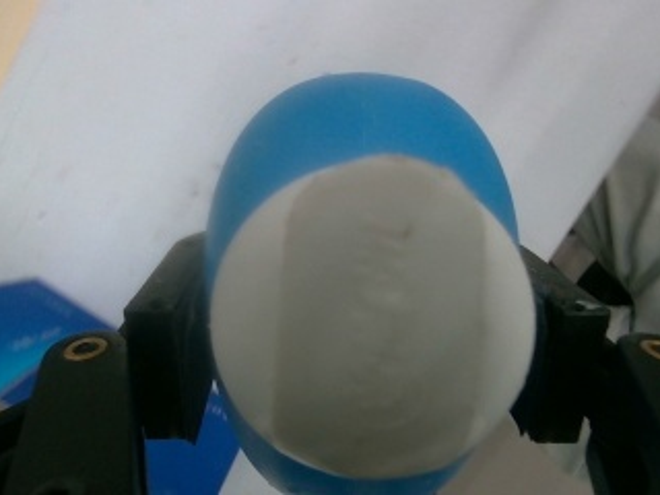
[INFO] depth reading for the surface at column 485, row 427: 0.071 meters
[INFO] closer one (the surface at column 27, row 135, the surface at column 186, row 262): The surface at column 186, row 262
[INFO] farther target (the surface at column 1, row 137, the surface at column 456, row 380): The surface at column 1, row 137
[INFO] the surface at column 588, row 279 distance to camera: 0.638 meters
